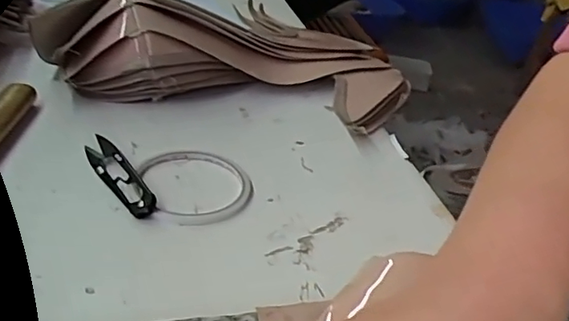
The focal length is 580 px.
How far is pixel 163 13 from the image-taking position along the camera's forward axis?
0.508 metres

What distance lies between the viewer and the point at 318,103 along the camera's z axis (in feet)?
1.811

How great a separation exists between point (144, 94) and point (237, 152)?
0.106 m

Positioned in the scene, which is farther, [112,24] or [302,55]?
[302,55]

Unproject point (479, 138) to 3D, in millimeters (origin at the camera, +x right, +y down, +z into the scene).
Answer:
(643, -73, 1900)

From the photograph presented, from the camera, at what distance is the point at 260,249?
372 mm

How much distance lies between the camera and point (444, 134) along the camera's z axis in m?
1.923

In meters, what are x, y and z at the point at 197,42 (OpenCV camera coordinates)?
(-0.077, -0.105, 0.513)

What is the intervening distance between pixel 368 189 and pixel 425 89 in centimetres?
208.2

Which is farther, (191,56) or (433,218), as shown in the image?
(191,56)

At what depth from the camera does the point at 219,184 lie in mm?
425

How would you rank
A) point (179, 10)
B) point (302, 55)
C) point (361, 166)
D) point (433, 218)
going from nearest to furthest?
point (433, 218) < point (361, 166) < point (179, 10) < point (302, 55)

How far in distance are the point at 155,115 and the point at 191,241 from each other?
15.7 centimetres

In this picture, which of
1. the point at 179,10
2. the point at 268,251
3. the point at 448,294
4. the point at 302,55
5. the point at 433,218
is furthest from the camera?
the point at 302,55

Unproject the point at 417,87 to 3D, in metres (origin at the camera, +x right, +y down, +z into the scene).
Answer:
(0.545, -0.298, 2.368)

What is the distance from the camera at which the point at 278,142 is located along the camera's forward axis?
487 millimetres

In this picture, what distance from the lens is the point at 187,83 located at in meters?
0.507

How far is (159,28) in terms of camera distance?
48.9cm

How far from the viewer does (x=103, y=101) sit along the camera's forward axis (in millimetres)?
501

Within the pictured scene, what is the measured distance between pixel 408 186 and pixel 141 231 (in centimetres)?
20.8

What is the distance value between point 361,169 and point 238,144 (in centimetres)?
10.2

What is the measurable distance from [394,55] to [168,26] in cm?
201.0

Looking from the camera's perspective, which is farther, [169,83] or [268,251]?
[169,83]
